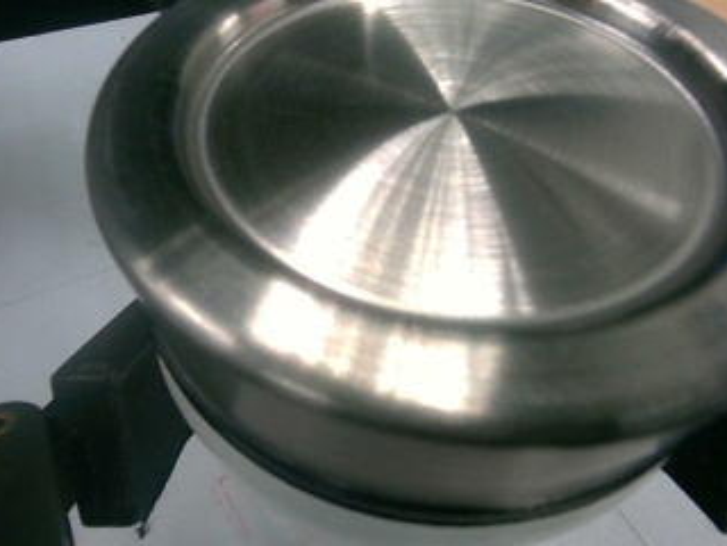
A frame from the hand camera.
Depth to the spot at x=21, y=158, please. A rough figure will do. Answer: Approximately 28 cm
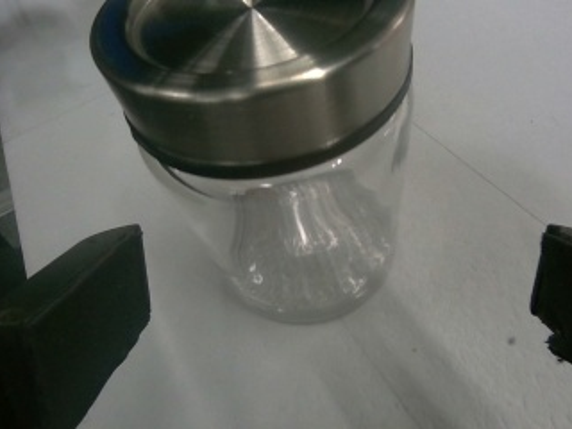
Depth to the spot at x=379, y=285, please. A rough figure will do. Answer: Approximately 15 cm
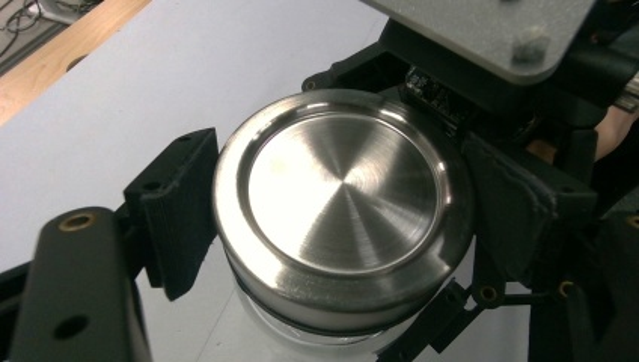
Depth to the spot at x=9, y=109, please. A rough figure will do. Answer: Approximately 37 cm
